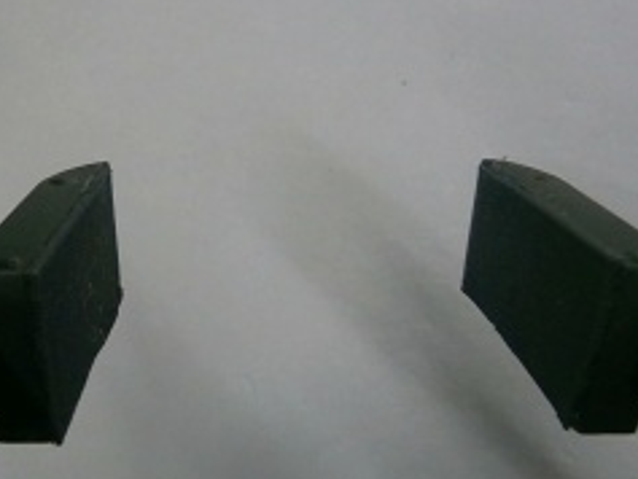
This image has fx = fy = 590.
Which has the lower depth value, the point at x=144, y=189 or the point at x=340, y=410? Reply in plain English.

From the camera's viewpoint, the closer of the point at x=144, y=189 and the point at x=340, y=410 is the point at x=340, y=410.

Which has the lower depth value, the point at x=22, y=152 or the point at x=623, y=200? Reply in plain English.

From the camera's viewpoint, the closer of the point at x=22, y=152 and the point at x=623, y=200 is the point at x=623, y=200.

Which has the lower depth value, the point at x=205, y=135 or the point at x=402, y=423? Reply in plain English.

From the camera's viewpoint, the closer of the point at x=205, y=135 and the point at x=402, y=423 is the point at x=402, y=423.

